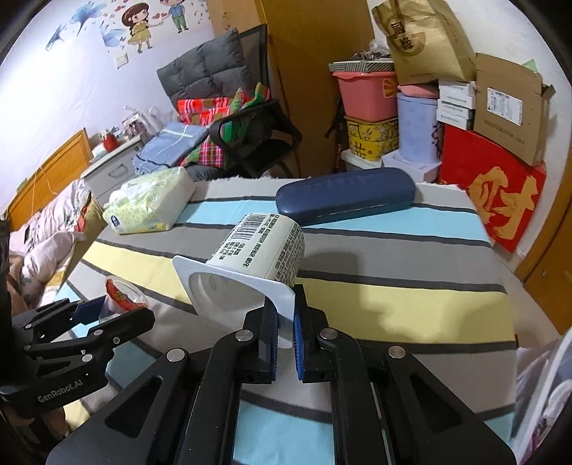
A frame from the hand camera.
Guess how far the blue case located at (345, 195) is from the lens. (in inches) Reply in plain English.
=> Roughly 8.1 in from the viewpoint.
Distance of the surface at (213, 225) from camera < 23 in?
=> yep
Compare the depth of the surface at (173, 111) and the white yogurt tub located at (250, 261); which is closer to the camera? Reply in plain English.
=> The white yogurt tub located at (250, 261) is closer to the camera.
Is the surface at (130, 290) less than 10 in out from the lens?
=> yep
